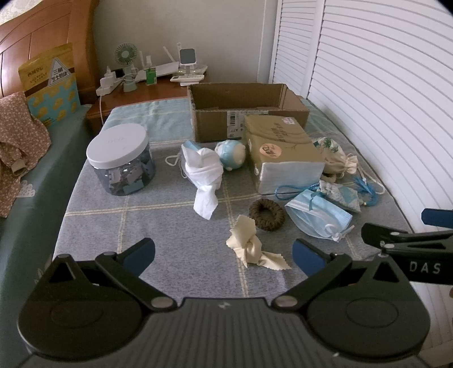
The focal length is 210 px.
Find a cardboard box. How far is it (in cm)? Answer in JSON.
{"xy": [214, 105], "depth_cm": 45.7}
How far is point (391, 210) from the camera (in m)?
0.279
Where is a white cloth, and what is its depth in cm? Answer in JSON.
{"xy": [202, 166], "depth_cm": 27.0}
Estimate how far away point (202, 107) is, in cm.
45.5
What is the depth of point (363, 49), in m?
0.309
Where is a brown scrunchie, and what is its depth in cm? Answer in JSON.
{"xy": [269, 225], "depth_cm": 24.9}
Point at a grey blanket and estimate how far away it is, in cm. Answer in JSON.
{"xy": [194, 262], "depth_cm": 23.0}
